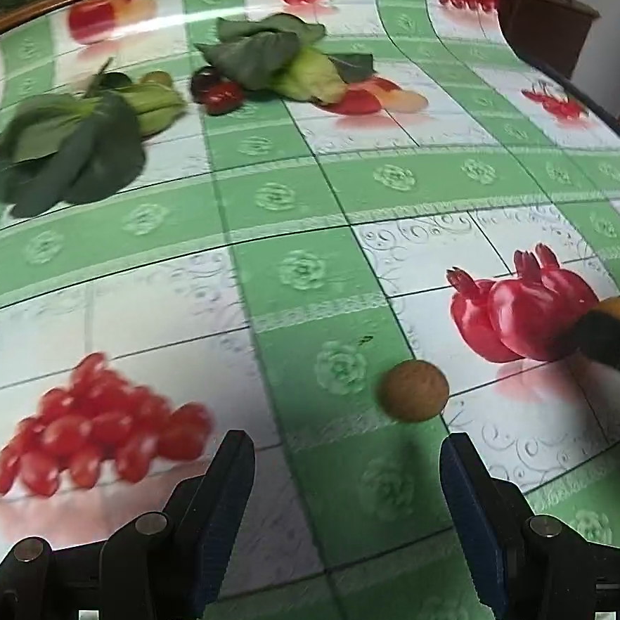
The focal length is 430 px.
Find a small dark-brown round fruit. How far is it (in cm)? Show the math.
Location: (415, 389)
Opposite edges: (378, 391), (448, 391)
Span in the image = 448 - 378 = 70 px
True span ~ 2.5 cm
Distance = focal length * true span / span in the image = 430 * 2.5 / 70 = 15.4 cm
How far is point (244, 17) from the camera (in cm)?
32.5
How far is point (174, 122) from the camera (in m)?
0.247
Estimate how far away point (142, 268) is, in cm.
17.9
